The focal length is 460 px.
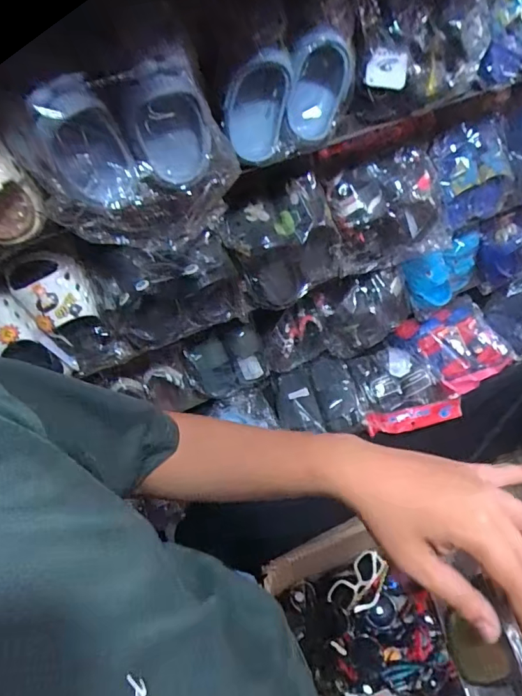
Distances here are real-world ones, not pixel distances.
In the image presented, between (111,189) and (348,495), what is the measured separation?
388 mm

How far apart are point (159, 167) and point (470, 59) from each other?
402mm

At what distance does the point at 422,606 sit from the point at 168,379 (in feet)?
2.185

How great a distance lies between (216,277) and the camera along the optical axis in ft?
2.099

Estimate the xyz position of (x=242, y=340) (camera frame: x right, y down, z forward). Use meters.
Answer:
(-0.033, -0.013, 0.847)

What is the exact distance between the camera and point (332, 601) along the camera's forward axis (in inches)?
35.42

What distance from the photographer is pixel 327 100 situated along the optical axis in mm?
527

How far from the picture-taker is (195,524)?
32.64 inches

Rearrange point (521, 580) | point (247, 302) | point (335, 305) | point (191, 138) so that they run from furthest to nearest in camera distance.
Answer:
1. point (335, 305)
2. point (247, 302)
3. point (191, 138)
4. point (521, 580)

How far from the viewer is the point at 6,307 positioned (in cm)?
63.1

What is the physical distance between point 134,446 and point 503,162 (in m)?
0.736

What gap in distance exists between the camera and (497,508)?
31.4 centimetres

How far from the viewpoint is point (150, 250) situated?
620 millimetres

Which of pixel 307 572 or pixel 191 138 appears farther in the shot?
pixel 307 572

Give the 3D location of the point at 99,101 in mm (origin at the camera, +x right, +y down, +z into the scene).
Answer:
(-155, -237, 437)

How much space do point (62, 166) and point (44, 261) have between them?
187 millimetres

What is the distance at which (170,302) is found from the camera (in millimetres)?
648

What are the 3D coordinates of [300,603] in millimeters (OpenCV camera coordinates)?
(77, 497, 904)

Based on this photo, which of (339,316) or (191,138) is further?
(339,316)

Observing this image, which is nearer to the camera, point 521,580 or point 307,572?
point 521,580

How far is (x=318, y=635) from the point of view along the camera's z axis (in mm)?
873

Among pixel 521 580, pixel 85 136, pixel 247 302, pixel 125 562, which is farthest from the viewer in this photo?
pixel 247 302

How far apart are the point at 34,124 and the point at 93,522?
0.364m
